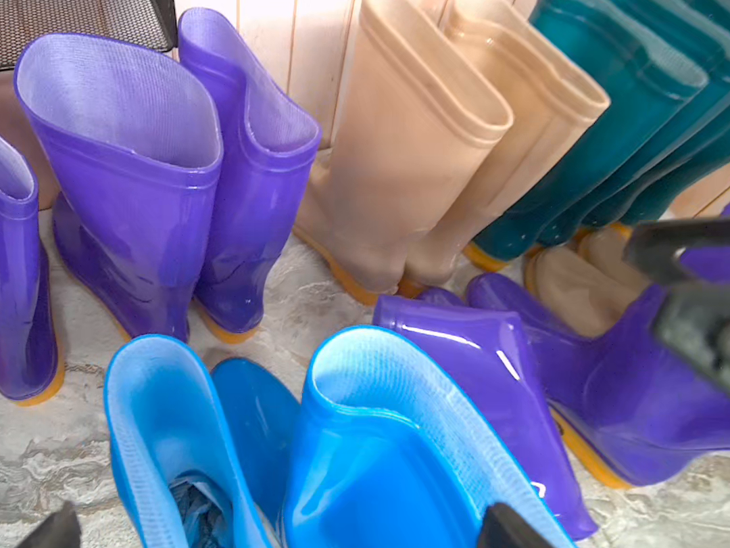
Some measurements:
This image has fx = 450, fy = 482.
Distance (the surface at (x=436, y=184), the surface at (x=532, y=247)) (cm) = 28.8
distance from camera to the surface at (x=579, y=168) (cm) = 47.2
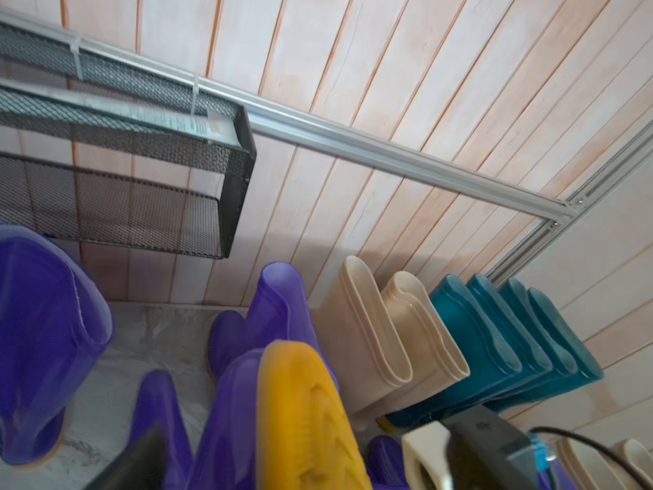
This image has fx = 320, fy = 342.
Distance (the surface at (x=556, y=263), the surface at (x=316, y=442)) (cm) = 81.6
distance from camera to the surface at (x=285, y=245) (cm) = 58.7
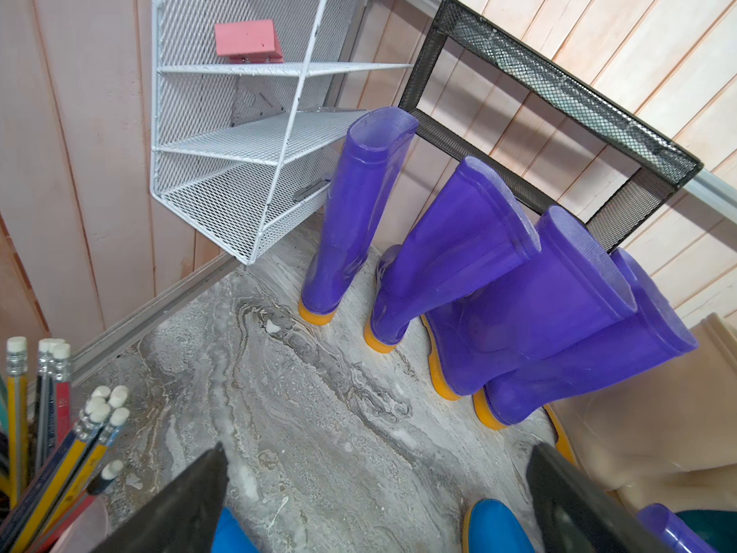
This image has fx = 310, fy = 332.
Distance (the surface at (x=681, y=444), the surface at (x=489, y=200)) (cm) = 34.7
distance from camera to the surface at (x=575, y=302) (cm) = 31.5
